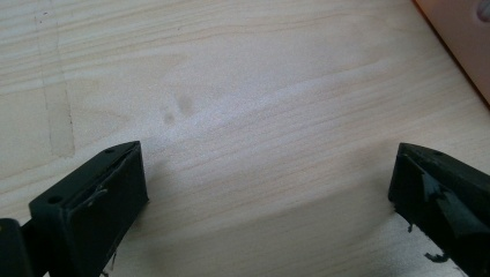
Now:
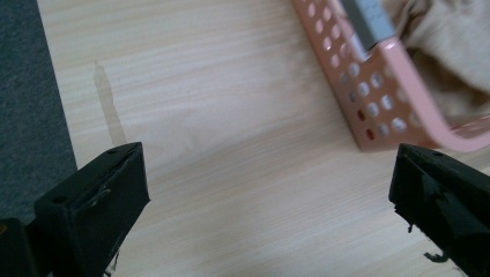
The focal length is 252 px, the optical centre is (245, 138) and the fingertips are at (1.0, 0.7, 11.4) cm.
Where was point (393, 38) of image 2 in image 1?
out of view
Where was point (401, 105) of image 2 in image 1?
out of view
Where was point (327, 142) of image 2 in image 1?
[429, 109]
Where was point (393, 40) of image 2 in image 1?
out of view
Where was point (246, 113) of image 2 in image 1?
[275, 61]
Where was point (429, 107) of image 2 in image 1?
out of view
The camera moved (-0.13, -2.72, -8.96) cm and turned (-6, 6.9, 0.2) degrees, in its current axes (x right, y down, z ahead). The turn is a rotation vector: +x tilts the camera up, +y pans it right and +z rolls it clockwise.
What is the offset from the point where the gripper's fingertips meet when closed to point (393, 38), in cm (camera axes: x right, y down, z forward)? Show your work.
Same point in image 1: out of view, so can't triangulate
Estimated depth ~ 12.6 cm
Right of the camera = (x - centre x) * depth / focal length = (393 - 245) * 12.6 / 252 = 7.4 cm
Down from the camera = (y - centre y) * depth / focal length = (38 - 138) * 12.6 / 252 = -5.0 cm
From the fingertips = (right, down, depth) - fingertips = (7.4, -5.0, 12.6) - (1.0, 0.7, 11.4) = (6.4, -5.7, 1.2) cm
Between the fingers? no
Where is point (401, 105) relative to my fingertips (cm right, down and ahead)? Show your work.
Same point in image 1: out of view, so can't triangulate
Estimated depth ~ 14.2 cm
Right of the camera = (x - centre x) * depth / focal length = (401 - 245) * 14.2 / 252 = 8.8 cm
Down from the camera = (y - centre y) * depth / focal length = (105 - 138) * 14.2 / 252 = -1.9 cm
From the fingertips = (right, down, depth) - fingertips = (8.8, -1.9, 14.2) - (1.0, 0.7, 11.4) = (7.8, -2.6, 2.8) cm
Between the fingers? no
